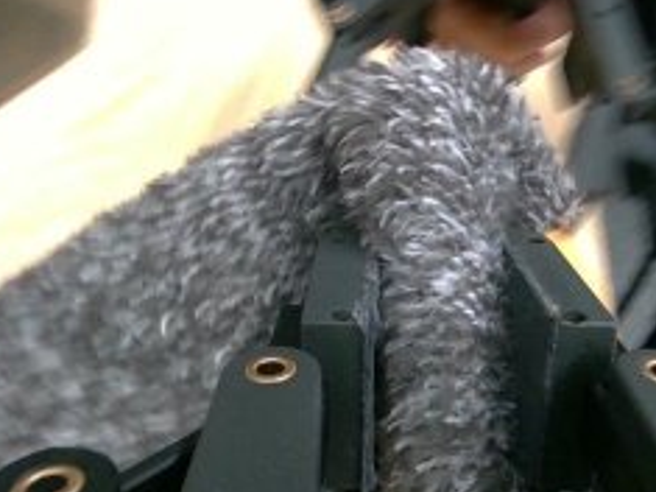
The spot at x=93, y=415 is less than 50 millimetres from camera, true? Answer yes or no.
no

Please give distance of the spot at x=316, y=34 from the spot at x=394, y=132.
approx. 279 millimetres

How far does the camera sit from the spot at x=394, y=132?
approx. 105 millimetres

